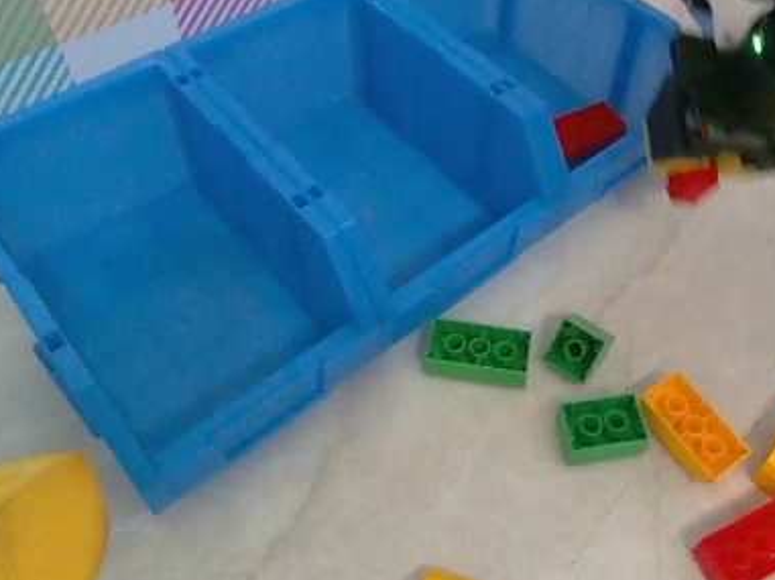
How far am I from the red lego seen at <765, 540>, measured at the fingertips (meters)? 0.398
How far am I from the yellow brick seen at <684, 422>, measured at the fingertips (meters)? 0.414
How far am I from the green brick seen at <468, 351>, measured at the fingertips (meters)? 0.423
